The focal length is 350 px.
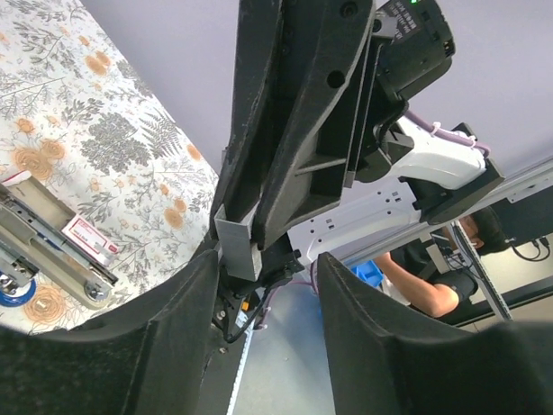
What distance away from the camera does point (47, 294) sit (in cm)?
34.9

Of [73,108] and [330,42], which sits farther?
[73,108]

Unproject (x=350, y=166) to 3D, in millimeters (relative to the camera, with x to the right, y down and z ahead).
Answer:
(41, -23, 194)

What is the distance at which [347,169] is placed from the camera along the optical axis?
7.60 inches

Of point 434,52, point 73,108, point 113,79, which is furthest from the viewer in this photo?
point 113,79

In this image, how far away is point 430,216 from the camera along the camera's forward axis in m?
0.497

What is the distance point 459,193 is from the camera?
46.4 centimetres

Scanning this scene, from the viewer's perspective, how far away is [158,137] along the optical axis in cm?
66.4

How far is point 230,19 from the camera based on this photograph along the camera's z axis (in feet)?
2.341

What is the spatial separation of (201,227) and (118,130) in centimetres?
21.4

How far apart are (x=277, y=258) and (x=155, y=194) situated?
0.748 ft

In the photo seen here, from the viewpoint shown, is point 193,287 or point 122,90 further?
point 122,90

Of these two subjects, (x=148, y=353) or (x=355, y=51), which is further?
(x=355, y=51)

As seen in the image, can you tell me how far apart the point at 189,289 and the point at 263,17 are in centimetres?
12.9

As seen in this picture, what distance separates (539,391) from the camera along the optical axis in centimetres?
3.1

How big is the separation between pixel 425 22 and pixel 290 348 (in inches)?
23.84

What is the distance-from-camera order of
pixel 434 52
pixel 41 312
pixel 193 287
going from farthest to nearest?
pixel 41 312, pixel 434 52, pixel 193 287

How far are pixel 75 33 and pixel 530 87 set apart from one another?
0.871 metres

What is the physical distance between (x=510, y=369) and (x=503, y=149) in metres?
0.880

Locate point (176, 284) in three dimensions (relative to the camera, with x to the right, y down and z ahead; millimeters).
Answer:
(-30, 23, 103)

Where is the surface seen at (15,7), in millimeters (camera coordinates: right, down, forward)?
(-387, -297, 516)

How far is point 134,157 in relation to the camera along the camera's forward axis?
0.577 m

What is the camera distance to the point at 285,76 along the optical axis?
16.7 cm
